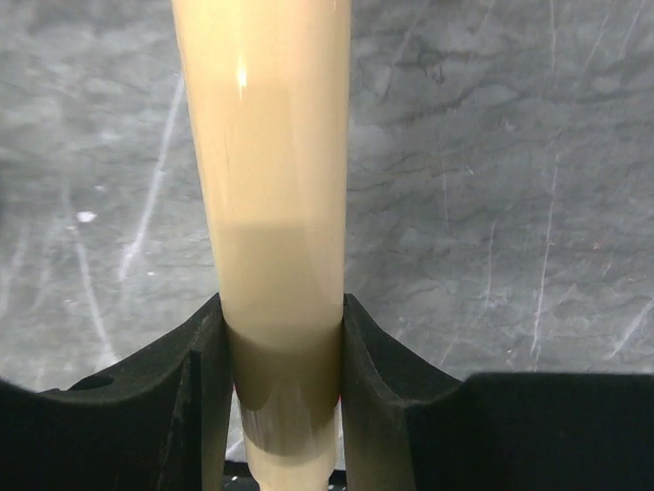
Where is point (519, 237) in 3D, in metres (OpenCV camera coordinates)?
(0.080, -0.003, 0.188)

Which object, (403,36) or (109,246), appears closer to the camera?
(403,36)

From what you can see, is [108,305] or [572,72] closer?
[572,72]

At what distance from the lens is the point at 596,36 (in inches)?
6.38

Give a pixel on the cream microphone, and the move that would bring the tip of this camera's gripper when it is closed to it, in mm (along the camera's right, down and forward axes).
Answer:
(278, 195), offset (3, -28, -62)

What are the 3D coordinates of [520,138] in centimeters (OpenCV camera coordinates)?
(7.5, -4.1, 17.5)

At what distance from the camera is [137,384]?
70 millimetres

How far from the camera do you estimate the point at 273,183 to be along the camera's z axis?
0.086 m

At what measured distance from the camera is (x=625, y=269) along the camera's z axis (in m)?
0.190

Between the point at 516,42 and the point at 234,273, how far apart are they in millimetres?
137

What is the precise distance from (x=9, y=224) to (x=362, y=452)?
198mm

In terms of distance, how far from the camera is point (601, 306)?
19.6 cm

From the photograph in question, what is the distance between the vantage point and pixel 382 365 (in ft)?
0.275

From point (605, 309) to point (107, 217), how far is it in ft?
0.728

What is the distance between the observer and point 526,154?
0.177 m

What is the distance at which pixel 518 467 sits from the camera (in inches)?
1.20

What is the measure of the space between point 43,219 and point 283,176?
16.3 cm

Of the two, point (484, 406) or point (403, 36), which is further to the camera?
point (403, 36)
